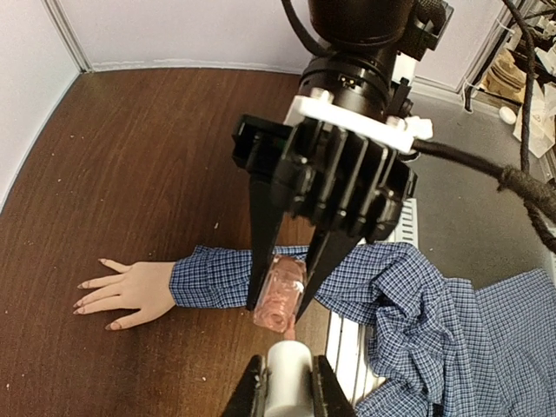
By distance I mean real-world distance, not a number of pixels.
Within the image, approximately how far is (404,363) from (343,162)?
0.331 meters

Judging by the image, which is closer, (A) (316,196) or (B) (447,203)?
(A) (316,196)

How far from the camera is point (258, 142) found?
14.5 centimetres

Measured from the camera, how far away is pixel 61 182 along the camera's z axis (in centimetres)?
46.2

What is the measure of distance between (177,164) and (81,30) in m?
0.537

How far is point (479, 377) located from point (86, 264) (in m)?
0.629

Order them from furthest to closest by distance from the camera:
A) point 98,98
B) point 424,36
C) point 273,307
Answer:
1. point 98,98
2. point 424,36
3. point 273,307

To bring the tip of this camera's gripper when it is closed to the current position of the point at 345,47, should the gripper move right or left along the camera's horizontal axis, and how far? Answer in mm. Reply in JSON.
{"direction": "right", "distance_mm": 32}

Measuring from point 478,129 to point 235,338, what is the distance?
2.087 feet

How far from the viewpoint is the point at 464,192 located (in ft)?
1.541

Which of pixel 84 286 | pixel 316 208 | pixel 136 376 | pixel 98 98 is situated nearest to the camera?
pixel 316 208

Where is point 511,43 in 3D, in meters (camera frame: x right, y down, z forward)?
(0.811, -0.623, 0.705)

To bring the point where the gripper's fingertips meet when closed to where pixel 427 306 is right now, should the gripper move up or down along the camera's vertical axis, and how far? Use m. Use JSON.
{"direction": "down", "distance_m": 0.056}

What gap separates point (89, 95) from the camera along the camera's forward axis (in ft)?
1.842

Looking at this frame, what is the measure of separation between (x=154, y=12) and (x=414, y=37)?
615 mm

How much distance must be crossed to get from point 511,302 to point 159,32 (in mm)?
912

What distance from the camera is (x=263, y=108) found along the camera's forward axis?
53.4cm

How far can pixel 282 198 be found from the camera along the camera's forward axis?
0.249 feet

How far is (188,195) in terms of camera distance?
455 millimetres

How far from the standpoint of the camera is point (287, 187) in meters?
0.074

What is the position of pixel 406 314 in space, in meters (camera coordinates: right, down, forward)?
(0.145, 0.117, 0.319)

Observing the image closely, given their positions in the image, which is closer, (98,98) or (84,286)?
(84,286)

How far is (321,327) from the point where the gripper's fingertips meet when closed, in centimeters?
30.5

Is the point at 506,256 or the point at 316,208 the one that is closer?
the point at 316,208

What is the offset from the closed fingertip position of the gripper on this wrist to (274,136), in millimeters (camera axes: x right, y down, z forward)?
(-7, -94, 52)

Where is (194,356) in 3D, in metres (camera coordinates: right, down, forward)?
(-0.125, 0.190, 0.356)

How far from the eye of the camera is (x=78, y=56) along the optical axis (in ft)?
1.934
